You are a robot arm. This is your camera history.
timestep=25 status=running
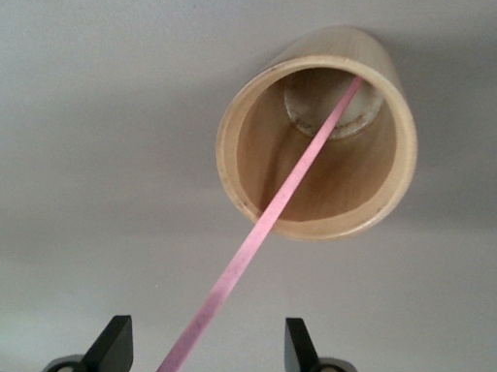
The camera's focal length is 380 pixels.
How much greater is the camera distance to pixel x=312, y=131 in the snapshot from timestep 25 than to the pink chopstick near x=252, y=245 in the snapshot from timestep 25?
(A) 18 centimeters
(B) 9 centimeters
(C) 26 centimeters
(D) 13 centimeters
(D)
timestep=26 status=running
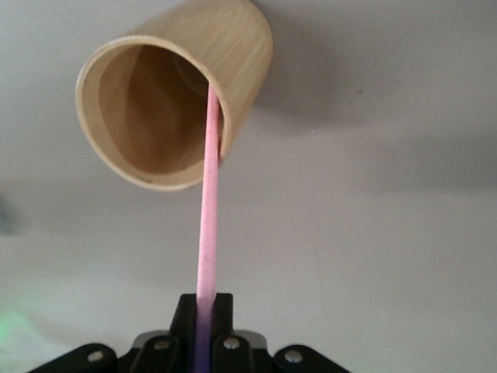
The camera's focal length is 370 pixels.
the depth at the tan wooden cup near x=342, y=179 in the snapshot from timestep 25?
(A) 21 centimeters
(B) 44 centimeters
(A)
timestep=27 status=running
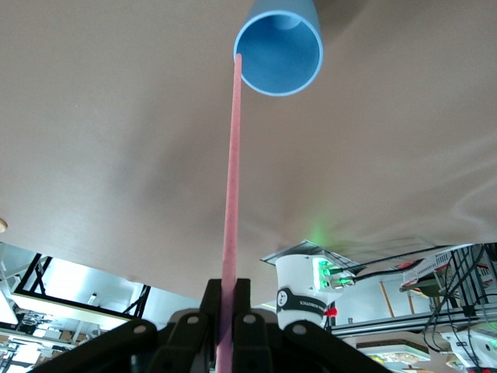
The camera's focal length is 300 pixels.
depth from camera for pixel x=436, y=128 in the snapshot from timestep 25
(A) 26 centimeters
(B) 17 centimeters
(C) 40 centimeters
(A)
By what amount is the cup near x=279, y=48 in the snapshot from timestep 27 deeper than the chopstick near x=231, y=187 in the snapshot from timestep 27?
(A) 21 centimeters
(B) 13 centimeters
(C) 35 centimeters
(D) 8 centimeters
(B)
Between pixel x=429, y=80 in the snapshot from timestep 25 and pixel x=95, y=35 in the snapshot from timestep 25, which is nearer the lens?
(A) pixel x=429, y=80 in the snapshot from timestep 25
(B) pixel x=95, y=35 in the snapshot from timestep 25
(A)
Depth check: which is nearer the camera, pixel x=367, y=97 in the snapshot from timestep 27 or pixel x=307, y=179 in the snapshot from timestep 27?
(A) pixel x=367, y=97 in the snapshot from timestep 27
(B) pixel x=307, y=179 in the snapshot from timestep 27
(A)
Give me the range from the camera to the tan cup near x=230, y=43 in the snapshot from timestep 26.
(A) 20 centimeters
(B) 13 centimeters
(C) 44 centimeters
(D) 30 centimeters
(A)
